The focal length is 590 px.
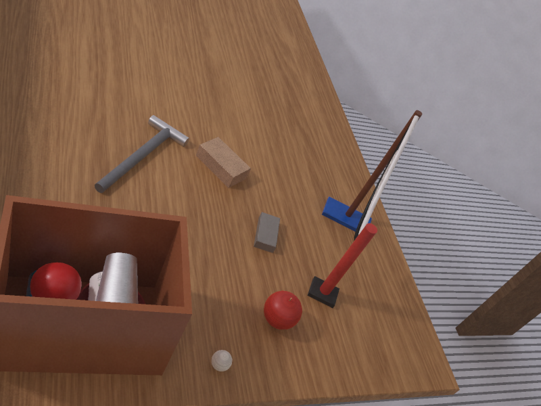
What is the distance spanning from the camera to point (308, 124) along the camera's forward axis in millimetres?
1758

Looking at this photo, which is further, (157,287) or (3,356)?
(157,287)

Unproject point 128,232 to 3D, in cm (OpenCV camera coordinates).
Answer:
(-25.4, 5.3, 105.4)

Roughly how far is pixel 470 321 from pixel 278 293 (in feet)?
4.736

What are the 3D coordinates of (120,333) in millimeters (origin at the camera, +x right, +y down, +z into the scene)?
(-242, 210, 948)

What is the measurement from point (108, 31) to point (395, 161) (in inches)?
37.49

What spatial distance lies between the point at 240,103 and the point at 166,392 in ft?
2.979

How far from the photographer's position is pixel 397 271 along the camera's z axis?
1.483 m

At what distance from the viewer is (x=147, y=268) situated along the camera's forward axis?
3.755 ft

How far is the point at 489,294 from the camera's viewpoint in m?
2.686

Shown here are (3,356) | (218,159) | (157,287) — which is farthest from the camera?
(218,159)

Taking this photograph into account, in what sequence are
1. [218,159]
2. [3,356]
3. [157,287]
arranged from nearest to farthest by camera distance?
[3,356] → [157,287] → [218,159]

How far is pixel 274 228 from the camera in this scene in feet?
4.578

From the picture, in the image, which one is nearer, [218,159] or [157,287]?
[157,287]

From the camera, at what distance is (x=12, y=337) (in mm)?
913

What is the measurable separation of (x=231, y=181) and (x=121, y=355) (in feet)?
1.855

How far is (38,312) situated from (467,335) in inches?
79.48

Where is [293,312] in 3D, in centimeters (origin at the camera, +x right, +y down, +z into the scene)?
(4.7, 22.2, 119.9)

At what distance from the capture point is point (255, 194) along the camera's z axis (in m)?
1.484

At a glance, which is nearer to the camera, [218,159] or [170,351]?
[170,351]

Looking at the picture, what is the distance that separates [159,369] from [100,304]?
23.5 centimetres

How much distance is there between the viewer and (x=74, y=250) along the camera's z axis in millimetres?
1072

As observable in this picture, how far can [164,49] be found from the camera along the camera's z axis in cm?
175.2
